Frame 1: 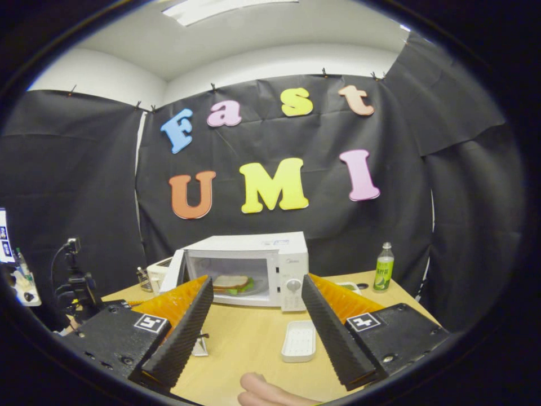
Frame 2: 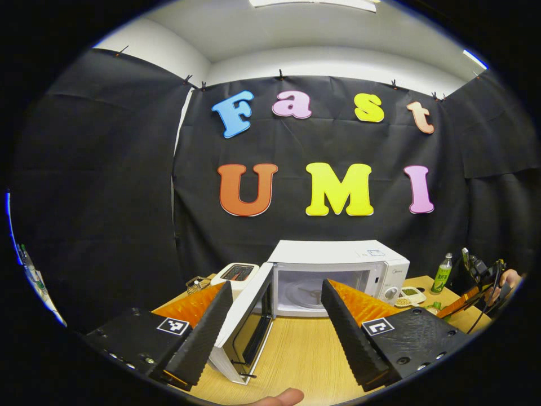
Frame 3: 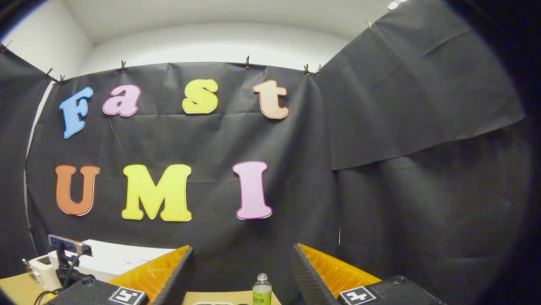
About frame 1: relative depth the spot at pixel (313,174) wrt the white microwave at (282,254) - 42.5 centimeters.
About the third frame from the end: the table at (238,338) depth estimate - 35.1 centimeters.
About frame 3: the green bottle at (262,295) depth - 43.3 centimeters.
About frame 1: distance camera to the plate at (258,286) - 61.6 centimeters.
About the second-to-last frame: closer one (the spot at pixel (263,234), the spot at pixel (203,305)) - The spot at pixel (203,305).
